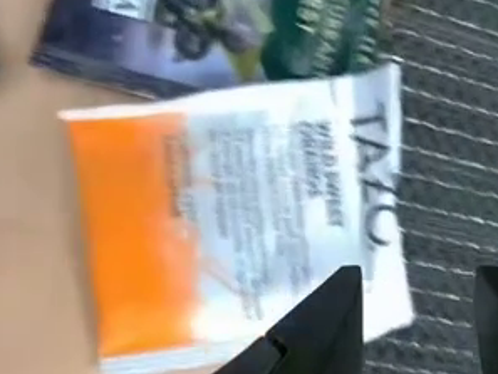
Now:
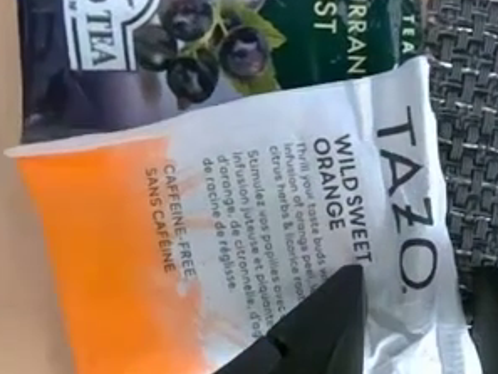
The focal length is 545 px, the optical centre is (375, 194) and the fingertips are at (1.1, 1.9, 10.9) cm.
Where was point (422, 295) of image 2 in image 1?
[385, 250]
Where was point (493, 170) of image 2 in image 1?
[428, 141]
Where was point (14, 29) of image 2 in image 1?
out of view
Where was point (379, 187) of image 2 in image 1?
[353, 164]
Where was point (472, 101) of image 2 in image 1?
[415, 88]
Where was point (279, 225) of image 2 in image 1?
[266, 190]
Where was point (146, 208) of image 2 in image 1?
[162, 167]
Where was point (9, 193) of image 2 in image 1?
[33, 124]
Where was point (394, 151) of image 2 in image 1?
[367, 137]
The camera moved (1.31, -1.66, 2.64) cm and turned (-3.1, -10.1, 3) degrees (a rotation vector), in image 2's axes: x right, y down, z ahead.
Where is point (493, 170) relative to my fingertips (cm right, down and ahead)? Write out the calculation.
Match in image 1: (428, 141)
Lens distortion: small
With the camera's turn undone = (428, 141) rotated by (3.1, 10.1, -3) degrees = (525, 103)
Disparity in y = 103 - 170 = -67 px
Pixels from centre = 103 - 194 = -91 px
Depth = (focal length * move down - pixels from centre * move ahead) / disparity = (545 * (-1.66) - (-91) * 2.64) / (-67) = (-904.7 - (-240.24)) / (-67) = -664.46 / (-67) = 9.9 cm
Right of the camera = (x - centre x) * depth / focal length = (493 - 375) * 9.9 / 545 = 2.1 cm
Down from the camera = (y - centre y) * depth / focal length = (170 - 194) * 9.9 / 545 = -0.4 cm
From the fingertips = (right, down, depth) - fingertips = (2.1, -0.4, 9.9) - (1.1, 1.9, 10.9) = (1.0, -2.3, -1.0) cm
Would the fingertips close on that exact spot? no
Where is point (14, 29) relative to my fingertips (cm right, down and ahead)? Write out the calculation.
Match in image 1: out of view, so can't triangulate
Depth ≈ 9.2 cm
Right of the camera = (x - centre x) * depth / focal length = (14 - 375) * 9.2 / 545 = -6.1 cm
Down from the camera = (y - centre y) * depth / focal length = (29 - 194) * 9.2 / 545 = -2.8 cm
From the fingertips = (right, down, depth) - fingertips = (-6.1, -2.8, 9.2) - (1.1, 1.9, 10.9) = (-7.2, -4.7, -1.7) cm
Would the fingertips close on that exact spot? no
